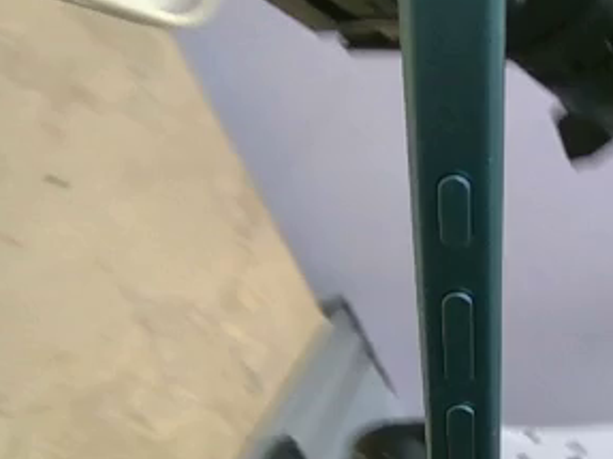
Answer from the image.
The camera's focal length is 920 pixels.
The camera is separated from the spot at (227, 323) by 67.1 centimetres.
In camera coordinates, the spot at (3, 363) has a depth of 48.1 centimetres.
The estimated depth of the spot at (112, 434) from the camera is 52.5 centimetres.
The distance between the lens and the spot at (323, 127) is 77.6 centimetres.
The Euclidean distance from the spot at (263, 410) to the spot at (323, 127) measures 24.2 centimetres.
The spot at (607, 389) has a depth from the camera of 77.5 centimetres.
